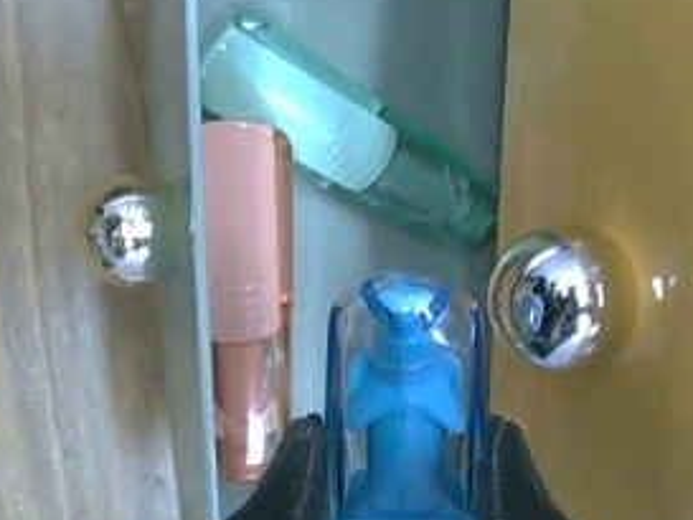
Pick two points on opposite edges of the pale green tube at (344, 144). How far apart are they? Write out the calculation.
Physical span: about 2.3 cm
Opposite edges: (323, 181), (373, 96)
Span in pixels = sqrt((373 - 323)^2 + (181 - 96)^2) = 99 px
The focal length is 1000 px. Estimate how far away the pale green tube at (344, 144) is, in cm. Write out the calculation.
Distance from the camera = focal length * physical span / span in pixels = 1000 * 2.3 / 99 = 23.2 cm
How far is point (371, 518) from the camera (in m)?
0.134
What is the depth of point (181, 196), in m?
0.181
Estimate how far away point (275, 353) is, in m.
0.235
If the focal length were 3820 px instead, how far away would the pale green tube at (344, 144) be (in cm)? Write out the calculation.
Distance from the camera = focal length * physical span / span in pixels = 3820 * 2.3 / 99 = 88.7 cm
